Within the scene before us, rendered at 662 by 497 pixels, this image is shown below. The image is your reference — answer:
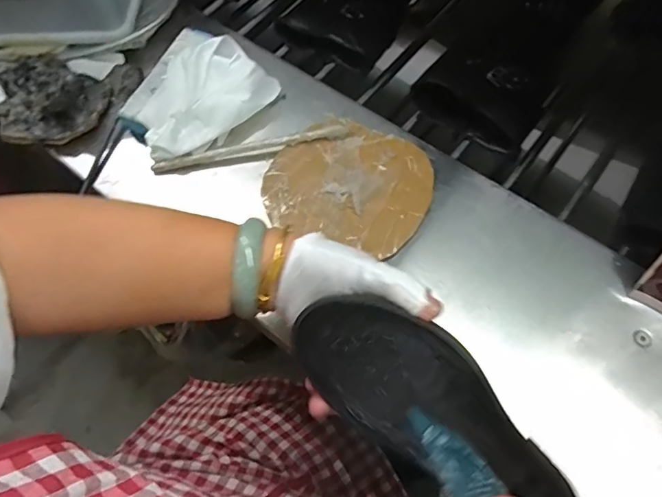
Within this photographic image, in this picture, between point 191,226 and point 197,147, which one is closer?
point 191,226

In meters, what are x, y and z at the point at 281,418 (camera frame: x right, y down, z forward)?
(-0.052, 0.182, 0.524)

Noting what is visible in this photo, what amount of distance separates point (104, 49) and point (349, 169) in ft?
1.043

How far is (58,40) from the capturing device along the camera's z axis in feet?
1.831

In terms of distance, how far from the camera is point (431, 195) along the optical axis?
0.459 m

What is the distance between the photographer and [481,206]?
45.4cm

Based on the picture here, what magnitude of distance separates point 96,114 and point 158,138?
95 millimetres

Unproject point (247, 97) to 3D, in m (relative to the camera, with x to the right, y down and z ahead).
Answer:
(-0.085, -0.155, 0.505)

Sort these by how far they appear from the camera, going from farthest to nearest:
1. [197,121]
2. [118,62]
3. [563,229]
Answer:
1. [118,62]
2. [197,121]
3. [563,229]

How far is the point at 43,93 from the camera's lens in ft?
1.633

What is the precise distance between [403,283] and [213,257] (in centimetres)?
12.7

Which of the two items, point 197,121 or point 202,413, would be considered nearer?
point 197,121

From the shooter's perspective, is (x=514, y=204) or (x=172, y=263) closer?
(x=172, y=263)

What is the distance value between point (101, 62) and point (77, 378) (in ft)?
2.903

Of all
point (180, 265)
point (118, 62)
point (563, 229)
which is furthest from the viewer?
point (118, 62)

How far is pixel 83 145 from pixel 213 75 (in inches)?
6.28

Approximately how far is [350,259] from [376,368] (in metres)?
0.066

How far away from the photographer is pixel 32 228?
0.950 feet

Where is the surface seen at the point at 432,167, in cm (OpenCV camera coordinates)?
(10.0, -7.9, 47.2)

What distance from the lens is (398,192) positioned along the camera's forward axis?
1.505 feet

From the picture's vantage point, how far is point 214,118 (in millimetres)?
494

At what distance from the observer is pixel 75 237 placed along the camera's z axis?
0.288 m

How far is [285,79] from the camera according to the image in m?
0.554
